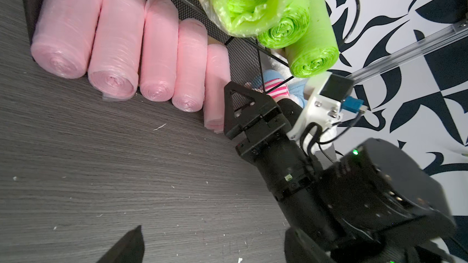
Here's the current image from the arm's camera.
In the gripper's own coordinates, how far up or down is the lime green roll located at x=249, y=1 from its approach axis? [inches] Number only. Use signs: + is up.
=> 4.5
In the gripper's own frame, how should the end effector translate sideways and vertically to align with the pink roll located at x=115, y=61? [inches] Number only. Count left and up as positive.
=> (4.2, 2.6)
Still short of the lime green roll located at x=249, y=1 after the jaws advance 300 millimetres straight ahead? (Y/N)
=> N
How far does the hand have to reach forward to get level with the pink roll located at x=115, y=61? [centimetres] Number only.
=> 15.5
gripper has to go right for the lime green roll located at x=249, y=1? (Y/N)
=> Y
